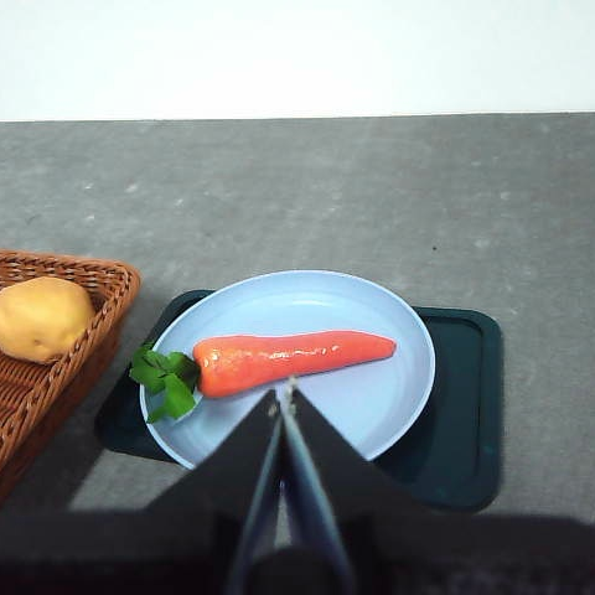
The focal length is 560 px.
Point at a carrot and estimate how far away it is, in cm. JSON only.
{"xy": [291, 358], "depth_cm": 37.7}
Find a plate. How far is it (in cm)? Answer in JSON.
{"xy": [372, 398], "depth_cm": 36.9}
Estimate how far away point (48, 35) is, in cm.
80.8
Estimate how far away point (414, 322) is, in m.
0.386
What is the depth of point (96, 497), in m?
0.353
